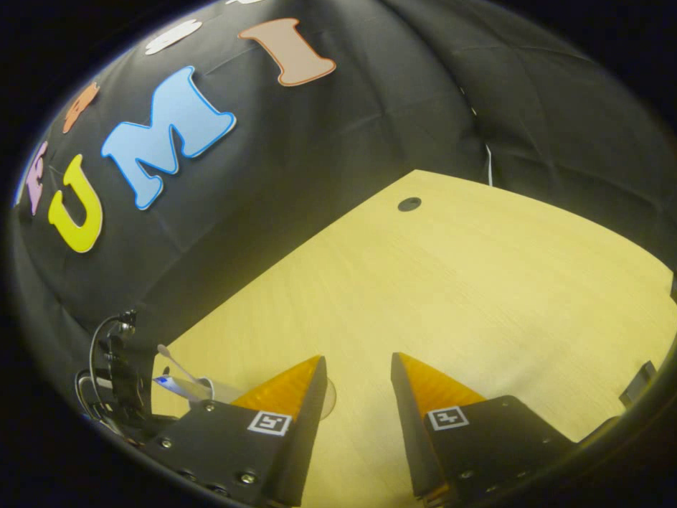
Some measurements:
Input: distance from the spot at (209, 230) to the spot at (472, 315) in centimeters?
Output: 57.1
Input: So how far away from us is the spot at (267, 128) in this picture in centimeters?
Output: 43.9
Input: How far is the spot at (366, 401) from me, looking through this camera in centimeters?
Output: 20.9
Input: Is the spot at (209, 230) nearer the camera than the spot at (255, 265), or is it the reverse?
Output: spot at (209, 230)
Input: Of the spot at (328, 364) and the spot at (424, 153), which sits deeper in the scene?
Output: spot at (424, 153)
